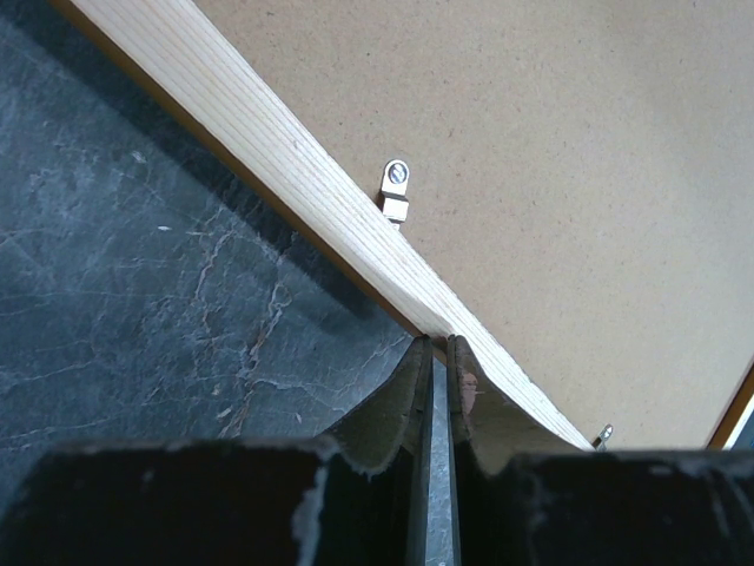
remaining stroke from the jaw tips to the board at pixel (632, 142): 8.4 cm.
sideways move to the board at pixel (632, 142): Right: 7.4 cm.
